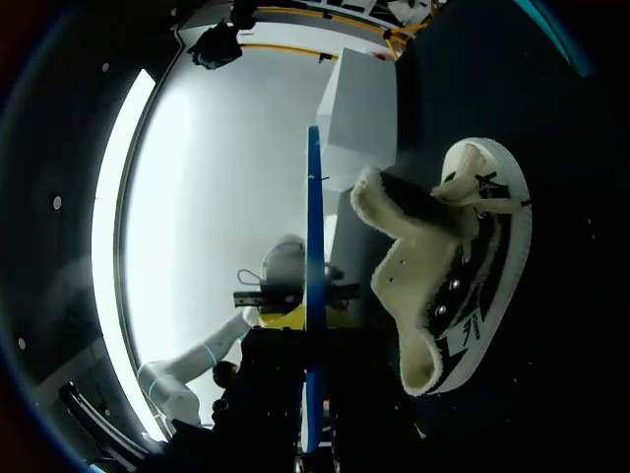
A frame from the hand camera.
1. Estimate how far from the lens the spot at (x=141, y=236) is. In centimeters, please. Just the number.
135.7
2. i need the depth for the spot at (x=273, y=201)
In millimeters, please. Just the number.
1531
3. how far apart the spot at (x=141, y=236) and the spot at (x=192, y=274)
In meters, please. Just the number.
0.628
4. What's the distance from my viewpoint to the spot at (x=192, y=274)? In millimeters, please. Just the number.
1455
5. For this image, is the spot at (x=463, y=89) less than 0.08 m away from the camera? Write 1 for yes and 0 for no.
0
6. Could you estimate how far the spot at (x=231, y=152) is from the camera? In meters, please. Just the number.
1.458
